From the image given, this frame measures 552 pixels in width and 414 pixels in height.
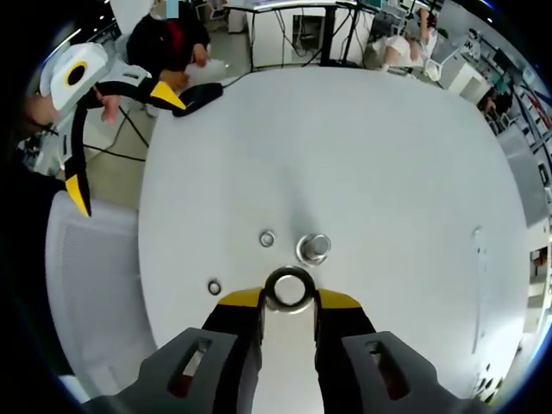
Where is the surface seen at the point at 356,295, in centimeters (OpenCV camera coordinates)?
(8.8, 10.1, 19.0)

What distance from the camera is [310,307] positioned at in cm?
18.7

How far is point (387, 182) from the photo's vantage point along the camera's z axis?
0.761 feet

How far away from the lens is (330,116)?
0.269 metres

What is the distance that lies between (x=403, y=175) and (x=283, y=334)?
277 mm

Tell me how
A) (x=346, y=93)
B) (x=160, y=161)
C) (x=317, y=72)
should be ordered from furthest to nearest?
(x=317, y=72) > (x=346, y=93) > (x=160, y=161)

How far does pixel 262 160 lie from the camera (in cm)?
24.5

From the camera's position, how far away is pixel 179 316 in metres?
0.185

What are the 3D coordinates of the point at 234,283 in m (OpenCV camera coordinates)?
(-0.057, 0.085, 0.199)

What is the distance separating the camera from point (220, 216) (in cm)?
22.4

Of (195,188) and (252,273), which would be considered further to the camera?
(195,188)

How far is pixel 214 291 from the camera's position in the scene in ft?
0.642

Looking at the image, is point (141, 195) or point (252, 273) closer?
point (252, 273)

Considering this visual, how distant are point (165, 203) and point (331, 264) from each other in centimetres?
24.4

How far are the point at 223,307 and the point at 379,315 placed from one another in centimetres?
19.9

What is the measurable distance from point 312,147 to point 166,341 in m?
0.357

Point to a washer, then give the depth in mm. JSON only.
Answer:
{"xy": [269, 291], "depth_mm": 121}

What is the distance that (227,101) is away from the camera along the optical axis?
289mm
